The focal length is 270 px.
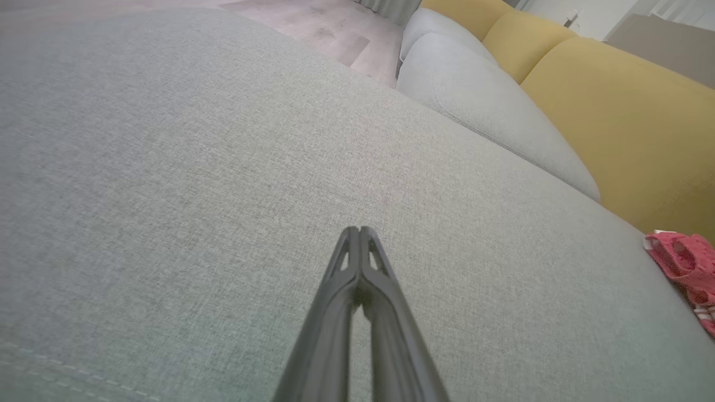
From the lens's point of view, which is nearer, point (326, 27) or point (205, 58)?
point (205, 58)

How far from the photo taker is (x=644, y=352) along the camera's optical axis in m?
0.24

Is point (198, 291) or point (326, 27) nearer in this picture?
point (198, 291)

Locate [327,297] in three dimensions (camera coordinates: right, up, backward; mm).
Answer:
(-8, -22, -71)

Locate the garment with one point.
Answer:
(684, 262)

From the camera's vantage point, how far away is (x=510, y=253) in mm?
244

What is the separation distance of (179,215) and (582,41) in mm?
1705

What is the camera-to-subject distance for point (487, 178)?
1.049 feet

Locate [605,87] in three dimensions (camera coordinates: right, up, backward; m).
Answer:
(0.861, 0.434, -0.904)

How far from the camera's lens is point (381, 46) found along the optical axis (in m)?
2.13

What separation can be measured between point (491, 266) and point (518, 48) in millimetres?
1945

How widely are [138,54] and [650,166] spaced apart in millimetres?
1034

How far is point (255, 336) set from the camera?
0.14 m

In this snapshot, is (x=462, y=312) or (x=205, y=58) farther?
(x=205, y=58)

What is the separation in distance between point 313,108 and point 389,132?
0.08m

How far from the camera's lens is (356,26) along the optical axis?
88.10 inches

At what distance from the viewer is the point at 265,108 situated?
0.783ft

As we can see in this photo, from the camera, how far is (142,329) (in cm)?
12.2
